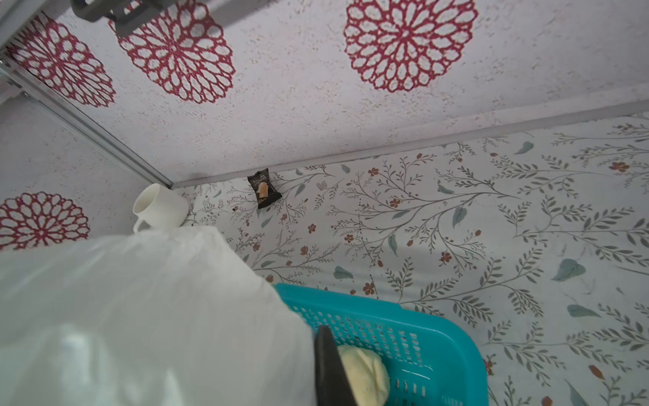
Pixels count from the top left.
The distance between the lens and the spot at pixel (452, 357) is 0.218 metres.
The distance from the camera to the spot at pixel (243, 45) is 0.400 metres.
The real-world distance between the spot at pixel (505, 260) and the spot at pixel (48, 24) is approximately 0.791 metres.
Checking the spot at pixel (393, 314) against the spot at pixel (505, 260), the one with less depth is the spot at pixel (393, 314).
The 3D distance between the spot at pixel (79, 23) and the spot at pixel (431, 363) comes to 0.700 metres.
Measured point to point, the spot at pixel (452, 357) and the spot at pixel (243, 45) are 0.470 metres apart.
